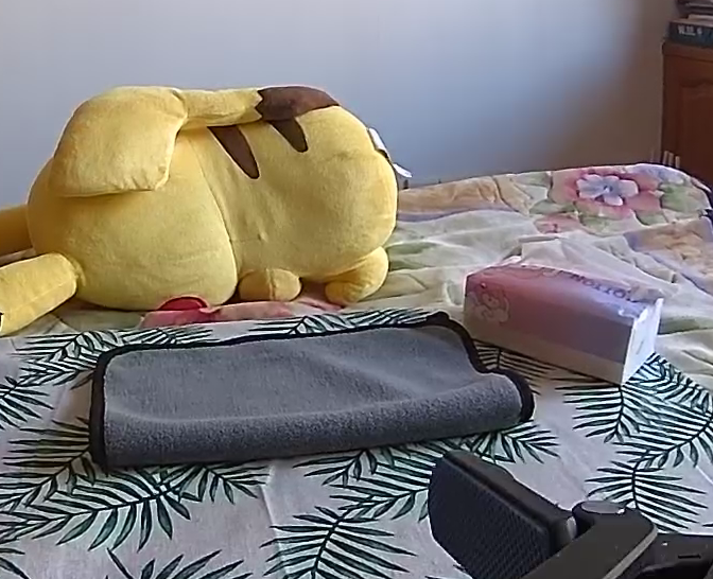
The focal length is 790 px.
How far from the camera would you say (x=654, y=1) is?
184.4 centimetres

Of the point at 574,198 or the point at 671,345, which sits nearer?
the point at 671,345

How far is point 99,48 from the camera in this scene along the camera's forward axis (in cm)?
157.5

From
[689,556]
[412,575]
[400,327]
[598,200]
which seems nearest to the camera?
[689,556]

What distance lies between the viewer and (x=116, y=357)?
57.2 centimetres

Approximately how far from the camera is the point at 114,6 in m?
1.55

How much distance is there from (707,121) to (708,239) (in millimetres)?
923

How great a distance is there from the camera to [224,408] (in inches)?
19.95

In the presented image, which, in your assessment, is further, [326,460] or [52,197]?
[52,197]

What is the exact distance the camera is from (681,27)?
1.81 m

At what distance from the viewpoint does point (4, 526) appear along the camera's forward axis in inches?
14.88

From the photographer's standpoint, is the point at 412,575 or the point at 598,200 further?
the point at 598,200

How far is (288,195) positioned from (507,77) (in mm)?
1216

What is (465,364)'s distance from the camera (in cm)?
58.4

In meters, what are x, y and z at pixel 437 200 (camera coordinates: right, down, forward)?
(0.112, -0.118, 1.068)

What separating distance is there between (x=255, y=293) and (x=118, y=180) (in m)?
0.18

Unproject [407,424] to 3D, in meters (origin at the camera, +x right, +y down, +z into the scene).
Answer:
(0.034, 0.084, 0.490)

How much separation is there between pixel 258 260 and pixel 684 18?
158.2cm

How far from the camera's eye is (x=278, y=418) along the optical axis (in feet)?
1.57

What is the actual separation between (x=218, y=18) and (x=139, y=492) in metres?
1.40

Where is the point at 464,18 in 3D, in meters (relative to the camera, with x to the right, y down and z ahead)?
(0.268, -0.617, 1.749)

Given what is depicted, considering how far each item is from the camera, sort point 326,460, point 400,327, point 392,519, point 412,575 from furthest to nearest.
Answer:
point 400,327, point 326,460, point 392,519, point 412,575

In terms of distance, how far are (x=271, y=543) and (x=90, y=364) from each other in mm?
257
